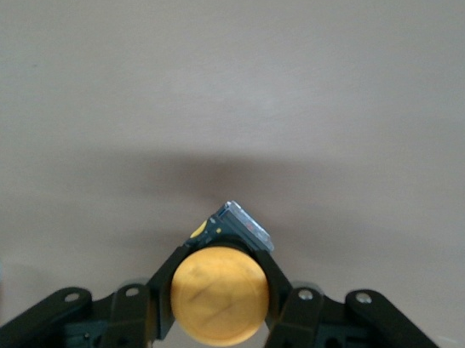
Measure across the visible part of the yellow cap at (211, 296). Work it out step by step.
Real span ≈ 3.7 cm
Opposite edges: (171, 296), (268, 296)
Apparent span = 268 - 171 = 97 px
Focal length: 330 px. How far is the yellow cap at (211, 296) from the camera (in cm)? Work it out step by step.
Distance from the camera = focal length · real span / apparent span = 330 · 3.7 / 97 = 12.6 cm
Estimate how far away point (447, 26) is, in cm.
24.8
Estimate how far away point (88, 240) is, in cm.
24.7
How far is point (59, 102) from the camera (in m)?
0.24
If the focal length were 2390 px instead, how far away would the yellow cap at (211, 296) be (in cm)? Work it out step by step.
Distance from the camera = focal length · real span / apparent span = 2390 · 3.7 / 97 = 91.2 cm
